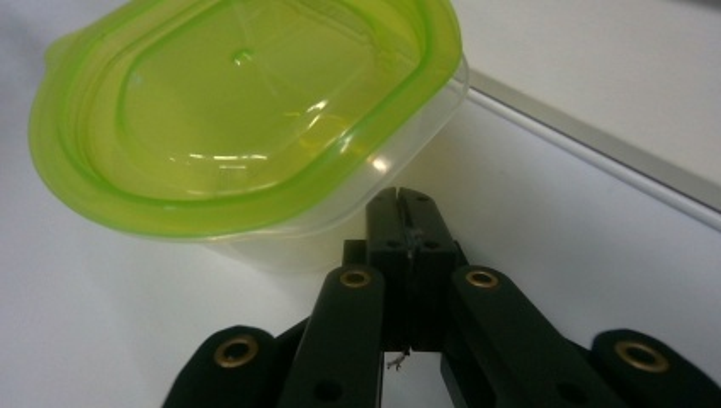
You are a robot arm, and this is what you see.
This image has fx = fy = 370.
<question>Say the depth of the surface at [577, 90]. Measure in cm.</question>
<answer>13.0cm</answer>
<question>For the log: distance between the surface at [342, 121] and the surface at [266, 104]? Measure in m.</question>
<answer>0.040m</answer>
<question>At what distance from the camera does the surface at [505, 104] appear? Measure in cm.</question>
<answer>14.5cm</answer>
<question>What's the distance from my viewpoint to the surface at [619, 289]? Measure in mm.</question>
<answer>108mm</answer>
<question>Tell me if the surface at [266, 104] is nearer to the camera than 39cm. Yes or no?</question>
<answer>yes</answer>
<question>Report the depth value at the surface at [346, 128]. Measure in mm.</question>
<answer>150mm</answer>
